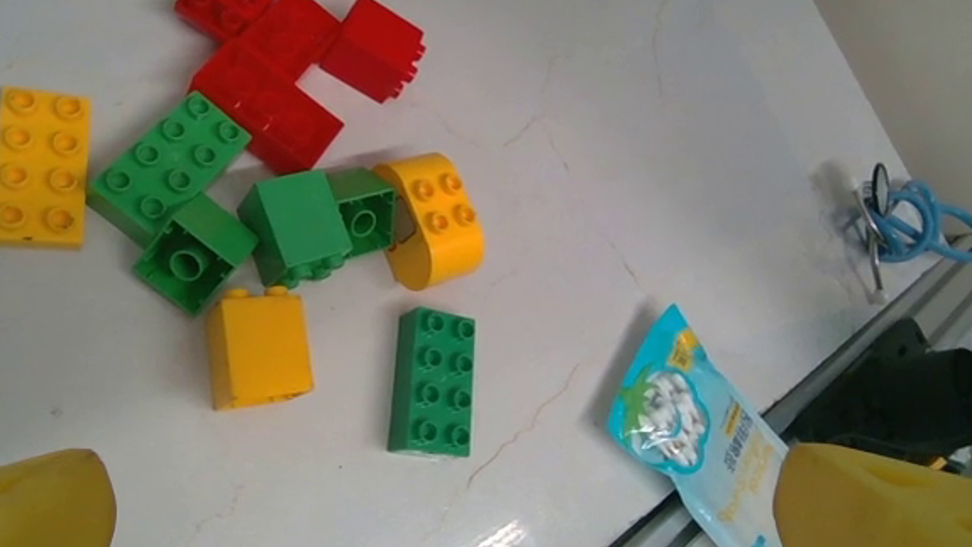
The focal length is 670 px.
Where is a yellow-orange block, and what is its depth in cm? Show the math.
Location: (258, 349)
Edges: (250, 294), (265, 403)
Span in pixels = √((265 - 250)² + (403 - 294)²) = 110 px
Physical span ≈ 4.1 cm
Distance from the camera = focal length × physical span / span in pixels = 670 × 4.1 / 110 = 25.0 cm
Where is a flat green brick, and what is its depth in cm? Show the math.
Location: (430, 378)
Edges: (429, 453), (440, 313)
Span in pixels = √((440 - 429)² + (453 - 313)²) = 140 px
Physical span ≈ 6.2 cm
Distance from the camera = focal length × physical span / span in pixels = 670 × 6.2 / 140 = 29.7 cm
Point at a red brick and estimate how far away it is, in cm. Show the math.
Location: (287, 33)
Edges: (266, 10), (320, 58)
Span in pixels = √((320 - 266)² + (58 - 10)²) = 72 px
Physical span ≈ 3.3 cm
Distance from the camera = focal length × physical span / span in pixels = 670 × 3.3 / 72 = 30.7 cm
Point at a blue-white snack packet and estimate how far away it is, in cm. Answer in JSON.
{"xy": [701, 447], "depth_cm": 36.8}
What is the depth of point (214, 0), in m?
0.306
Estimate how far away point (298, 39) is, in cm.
31.7
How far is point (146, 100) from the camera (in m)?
0.293
